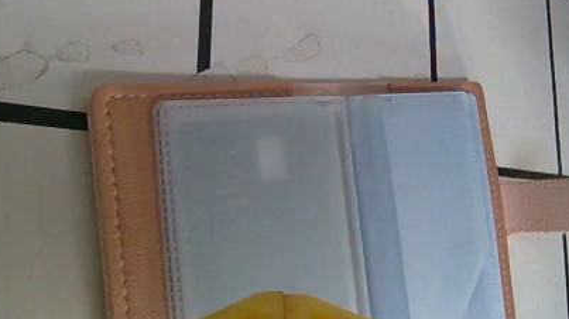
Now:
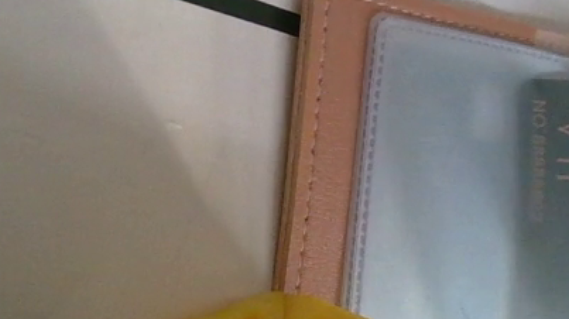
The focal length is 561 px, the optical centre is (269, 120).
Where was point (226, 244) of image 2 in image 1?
[59, 308]
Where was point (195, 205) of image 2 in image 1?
[27, 279]
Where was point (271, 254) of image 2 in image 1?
[103, 310]
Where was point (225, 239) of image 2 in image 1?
[57, 303]
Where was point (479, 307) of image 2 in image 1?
out of view
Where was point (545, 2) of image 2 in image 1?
[347, 67]
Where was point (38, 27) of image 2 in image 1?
out of view
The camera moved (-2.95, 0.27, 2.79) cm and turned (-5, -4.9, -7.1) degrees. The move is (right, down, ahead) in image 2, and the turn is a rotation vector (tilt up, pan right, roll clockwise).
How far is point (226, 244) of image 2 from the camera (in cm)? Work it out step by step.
Match in image 1: (59, 308)
Lens distortion: small
Without the rotation = (59, 308) rotated by (5, 4.9, 7.1) degrees = (99, 228)
Parallax in x = 99 - 226 = -127 px
Pixels from centre = 99 - 269 = -170 px
Depth = (focal length * move right - pixels from centre * move ahead) / parallax = (561 * (-2.95) - (-170) * 2.79) / (-127) = (-1654.95 - (-474.3)) / (-127) = -1180.65 / (-127) = 9.3 cm
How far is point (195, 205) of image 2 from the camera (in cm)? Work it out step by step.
Match in image 1: (27, 279)
Lens distortion: small
Without the rotation = (27, 279) rotated by (5, 4.9, 7.1) degrees = (72, 197)
Parallax in x = 72 - 195 = -123 px
Pixels from centre = 72 - 269 = -197 px
Depth = (focal length * move right - pixels from centre * move ahead) / parallax = (561 * (-2.95) - (-197) * 2.79) / (-123) = (-1654.95 - (-549.63)) / (-123) = -1105.32 / (-123) = 9.0 cm
